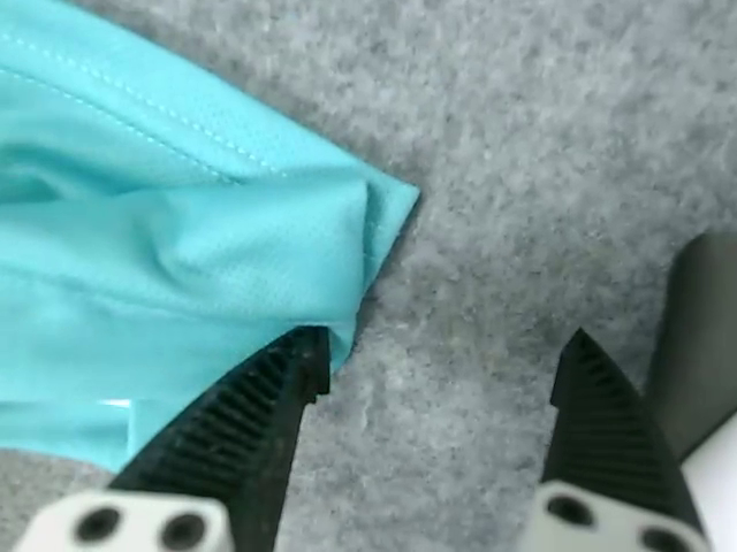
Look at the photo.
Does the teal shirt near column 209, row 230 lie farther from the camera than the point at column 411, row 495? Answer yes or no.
no

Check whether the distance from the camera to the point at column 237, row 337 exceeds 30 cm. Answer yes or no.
no

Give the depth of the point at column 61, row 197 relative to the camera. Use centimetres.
It's 10.8 cm away.

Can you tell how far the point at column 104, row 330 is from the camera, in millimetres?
I'd estimate 113 mm.

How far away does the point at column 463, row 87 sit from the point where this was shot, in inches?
4.1 in.

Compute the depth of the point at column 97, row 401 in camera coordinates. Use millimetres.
The point at column 97, row 401 sits about 123 mm away.

